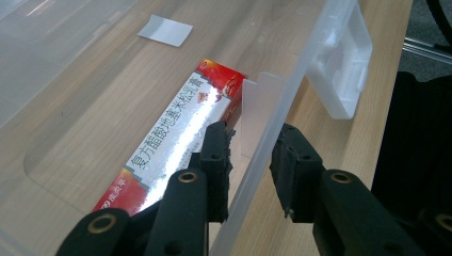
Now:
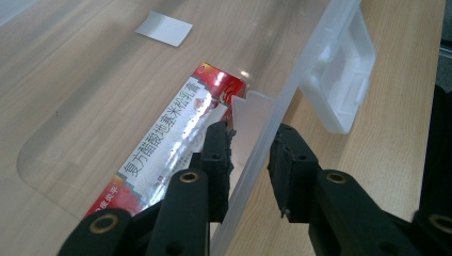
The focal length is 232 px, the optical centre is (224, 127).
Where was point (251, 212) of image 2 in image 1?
hidden
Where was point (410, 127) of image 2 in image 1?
[370, 105]
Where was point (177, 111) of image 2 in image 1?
moved
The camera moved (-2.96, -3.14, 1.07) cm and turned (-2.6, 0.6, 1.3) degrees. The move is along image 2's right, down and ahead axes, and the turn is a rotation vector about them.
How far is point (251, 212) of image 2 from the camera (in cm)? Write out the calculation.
In image 1: hidden, so can't triangulate
Estimated depth ≈ 16.1 cm
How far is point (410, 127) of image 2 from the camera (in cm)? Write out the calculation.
In image 1: (370, 105)
Lens distortion: small
Corrected for the turn = (370, 105) rotated by (2.6, -0.6, -1.3) degrees = (367, 91)
Parallax in x = 367 - 410 = -43 px
Pixels from centre = 367 - 224 = 143 px
Depth = (focal length · move right - pixels from centre · move ahead) / parallax = (232 · (-2.96) - 143 · 1.07) / (-43) = (-686.72 - 153.01) / (-43) = -839.73 / (-43) = 19.5 cm
